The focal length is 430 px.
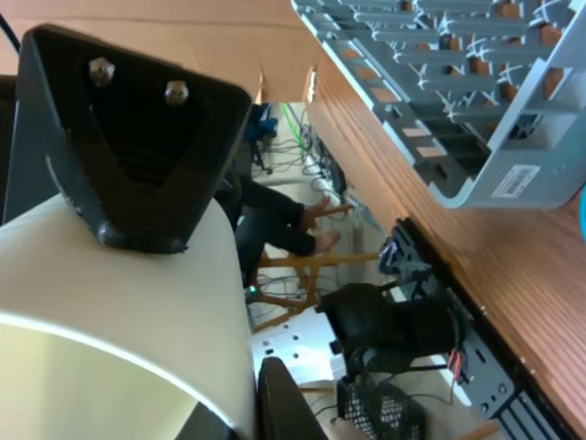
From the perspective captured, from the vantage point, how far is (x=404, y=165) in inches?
23.34

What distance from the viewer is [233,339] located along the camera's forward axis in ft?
0.235

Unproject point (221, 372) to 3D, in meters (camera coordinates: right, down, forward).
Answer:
(-0.011, 0.023, 0.063)

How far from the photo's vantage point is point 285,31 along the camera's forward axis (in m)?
0.845

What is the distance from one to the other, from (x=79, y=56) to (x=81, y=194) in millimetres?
46

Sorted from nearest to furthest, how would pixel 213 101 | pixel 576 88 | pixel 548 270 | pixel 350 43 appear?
pixel 213 101 < pixel 576 88 < pixel 548 270 < pixel 350 43

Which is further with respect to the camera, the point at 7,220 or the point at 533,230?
the point at 533,230

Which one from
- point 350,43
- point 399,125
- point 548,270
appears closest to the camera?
point 548,270

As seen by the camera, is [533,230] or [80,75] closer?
[80,75]

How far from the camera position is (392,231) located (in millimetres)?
588

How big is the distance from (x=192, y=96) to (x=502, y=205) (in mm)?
314

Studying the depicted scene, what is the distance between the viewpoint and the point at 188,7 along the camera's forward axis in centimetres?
77.4

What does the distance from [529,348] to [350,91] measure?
465mm

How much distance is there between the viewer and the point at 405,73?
1.704 ft

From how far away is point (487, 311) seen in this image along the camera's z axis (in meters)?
0.468

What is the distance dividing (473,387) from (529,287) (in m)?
0.121

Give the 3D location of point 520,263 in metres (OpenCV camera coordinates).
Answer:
(0.213, 0.041, 0.427)

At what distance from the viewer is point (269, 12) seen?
32.25 inches

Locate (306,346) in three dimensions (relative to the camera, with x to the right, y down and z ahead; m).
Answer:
(0.012, 0.124, 0.428)

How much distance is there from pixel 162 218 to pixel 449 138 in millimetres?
411

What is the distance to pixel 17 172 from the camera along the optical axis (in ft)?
0.420

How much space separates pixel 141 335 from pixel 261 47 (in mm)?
872

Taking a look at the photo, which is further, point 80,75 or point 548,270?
point 548,270
